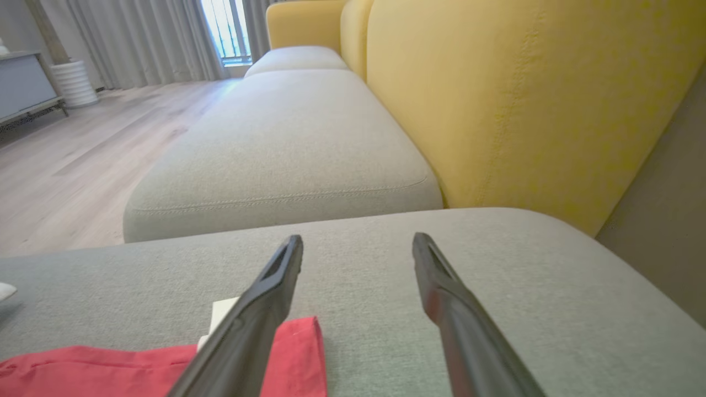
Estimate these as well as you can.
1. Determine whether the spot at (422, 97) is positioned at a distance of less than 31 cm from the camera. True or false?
false
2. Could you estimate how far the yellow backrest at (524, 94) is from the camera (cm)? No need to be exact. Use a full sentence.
From the lens, the yellow backrest at (524, 94) is about 35 cm away.
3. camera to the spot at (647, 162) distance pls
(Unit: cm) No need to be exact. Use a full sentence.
The spot at (647, 162) has a depth from the camera of 42 cm.
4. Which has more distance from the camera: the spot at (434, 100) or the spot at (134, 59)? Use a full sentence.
When the spot at (134, 59) and the spot at (434, 100) are compared by camera distance, the farther is the spot at (134, 59).
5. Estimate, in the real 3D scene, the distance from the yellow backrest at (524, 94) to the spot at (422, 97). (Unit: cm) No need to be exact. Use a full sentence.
The distance from the yellow backrest at (524, 94) to the spot at (422, 97) is 27 cm.
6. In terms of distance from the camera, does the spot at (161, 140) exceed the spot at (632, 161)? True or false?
true
